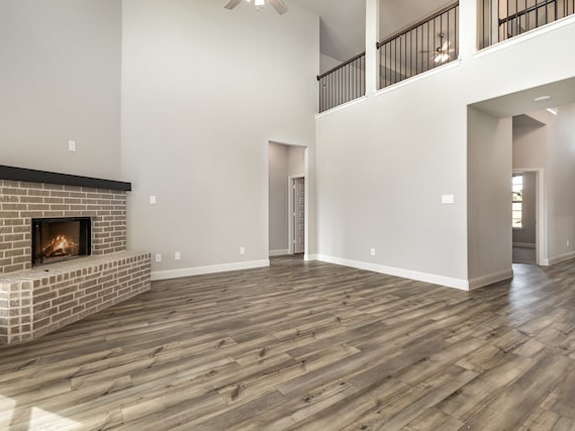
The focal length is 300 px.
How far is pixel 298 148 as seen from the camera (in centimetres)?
759

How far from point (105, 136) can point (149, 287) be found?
219 cm

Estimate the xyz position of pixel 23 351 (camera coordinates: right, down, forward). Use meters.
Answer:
(-2.09, 1.08, 2.35)

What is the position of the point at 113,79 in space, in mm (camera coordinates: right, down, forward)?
(-2495, -1957, 4300)

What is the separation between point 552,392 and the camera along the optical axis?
1.90 metres

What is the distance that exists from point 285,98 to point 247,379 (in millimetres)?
5515

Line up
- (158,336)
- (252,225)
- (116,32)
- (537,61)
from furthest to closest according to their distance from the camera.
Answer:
(252,225), (116,32), (537,61), (158,336)

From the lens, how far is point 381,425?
1574 millimetres

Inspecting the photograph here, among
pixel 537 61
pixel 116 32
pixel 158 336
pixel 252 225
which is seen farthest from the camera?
pixel 252 225

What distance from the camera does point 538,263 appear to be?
6.29 metres

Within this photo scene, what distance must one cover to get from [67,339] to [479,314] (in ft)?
13.2

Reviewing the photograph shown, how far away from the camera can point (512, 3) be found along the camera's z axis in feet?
19.5

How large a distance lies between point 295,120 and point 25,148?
4598 mm

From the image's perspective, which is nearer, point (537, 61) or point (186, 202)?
point (537, 61)

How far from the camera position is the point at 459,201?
4.33m

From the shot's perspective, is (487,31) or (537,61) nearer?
(537,61)

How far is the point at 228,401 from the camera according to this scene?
5.75 feet

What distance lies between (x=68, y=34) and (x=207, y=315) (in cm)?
373

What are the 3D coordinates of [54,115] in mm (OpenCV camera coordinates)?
(-2682, -1149, 3426)

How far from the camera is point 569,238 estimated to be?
280 inches

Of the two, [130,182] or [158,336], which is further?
[130,182]

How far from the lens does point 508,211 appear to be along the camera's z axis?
16.6 ft

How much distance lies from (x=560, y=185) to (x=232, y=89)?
728cm
